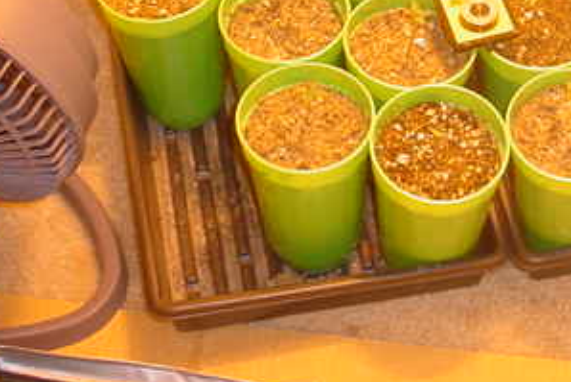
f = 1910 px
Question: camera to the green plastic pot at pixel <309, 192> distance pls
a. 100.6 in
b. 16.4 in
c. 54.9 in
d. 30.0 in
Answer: c

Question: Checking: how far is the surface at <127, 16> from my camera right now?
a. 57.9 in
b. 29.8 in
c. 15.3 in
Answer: a

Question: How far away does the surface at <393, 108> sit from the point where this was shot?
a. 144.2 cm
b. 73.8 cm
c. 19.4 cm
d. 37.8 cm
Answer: a

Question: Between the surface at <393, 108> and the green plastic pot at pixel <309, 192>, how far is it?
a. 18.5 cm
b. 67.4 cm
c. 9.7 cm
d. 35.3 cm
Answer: c

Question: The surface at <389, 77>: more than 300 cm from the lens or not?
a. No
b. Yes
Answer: a

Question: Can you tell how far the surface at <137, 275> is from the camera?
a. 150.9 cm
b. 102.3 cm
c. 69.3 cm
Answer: a

